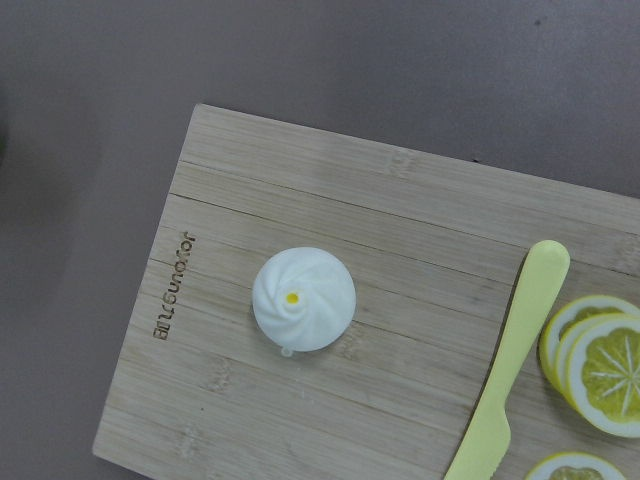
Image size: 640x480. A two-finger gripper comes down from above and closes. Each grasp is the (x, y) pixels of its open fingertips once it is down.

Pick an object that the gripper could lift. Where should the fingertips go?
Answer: [[301, 230], [315, 367]]

